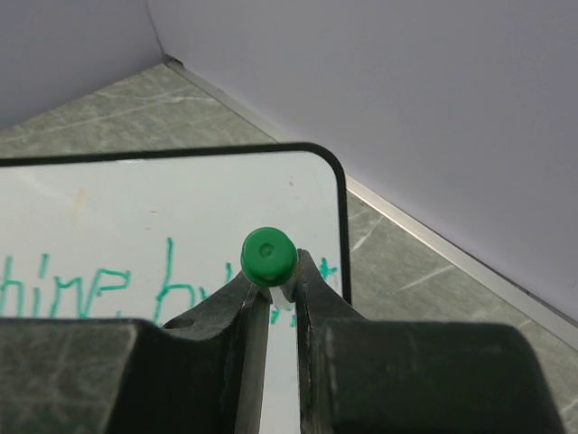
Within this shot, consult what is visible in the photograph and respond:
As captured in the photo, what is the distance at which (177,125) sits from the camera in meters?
0.548

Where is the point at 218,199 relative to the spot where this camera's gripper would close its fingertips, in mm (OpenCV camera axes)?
(-40, -28, 59)

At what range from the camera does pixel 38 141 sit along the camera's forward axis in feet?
1.766

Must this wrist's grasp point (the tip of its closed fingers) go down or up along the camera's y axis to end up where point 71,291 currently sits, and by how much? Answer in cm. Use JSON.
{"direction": "down", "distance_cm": 2.7}

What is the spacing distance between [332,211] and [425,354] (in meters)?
0.174

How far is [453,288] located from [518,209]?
9.6cm

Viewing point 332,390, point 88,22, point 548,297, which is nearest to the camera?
point 332,390

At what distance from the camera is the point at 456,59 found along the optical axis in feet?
0.938

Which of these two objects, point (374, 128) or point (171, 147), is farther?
point (171, 147)

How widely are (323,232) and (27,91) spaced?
2.130 feet

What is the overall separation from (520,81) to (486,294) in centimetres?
19.7

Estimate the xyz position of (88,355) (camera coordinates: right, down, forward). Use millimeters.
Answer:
(-19, 13, 32)

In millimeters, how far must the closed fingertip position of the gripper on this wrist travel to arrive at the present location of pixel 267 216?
61

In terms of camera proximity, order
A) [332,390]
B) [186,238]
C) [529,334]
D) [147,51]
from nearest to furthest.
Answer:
[332,390] < [186,238] < [529,334] < [147,51]

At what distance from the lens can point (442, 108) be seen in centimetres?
32.1

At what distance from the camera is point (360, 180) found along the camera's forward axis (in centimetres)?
46.1

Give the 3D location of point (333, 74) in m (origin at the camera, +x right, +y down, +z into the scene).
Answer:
(0.042, -0.159, 0.399)

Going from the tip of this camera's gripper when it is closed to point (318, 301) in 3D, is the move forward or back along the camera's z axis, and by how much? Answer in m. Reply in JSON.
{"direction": "back", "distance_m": 0.057}

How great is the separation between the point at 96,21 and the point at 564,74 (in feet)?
2.257

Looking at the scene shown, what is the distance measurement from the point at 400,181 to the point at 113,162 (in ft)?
1.010

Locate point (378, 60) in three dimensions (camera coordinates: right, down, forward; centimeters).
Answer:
(8.1, -15.1, 34.4)

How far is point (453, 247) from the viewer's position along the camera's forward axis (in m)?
0.387

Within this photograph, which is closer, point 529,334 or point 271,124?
point 529,334

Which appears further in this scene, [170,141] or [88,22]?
[88,22]

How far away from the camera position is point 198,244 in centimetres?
20.7

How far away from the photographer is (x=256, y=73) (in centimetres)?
51.4

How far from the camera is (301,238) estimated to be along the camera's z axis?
0.666 ft
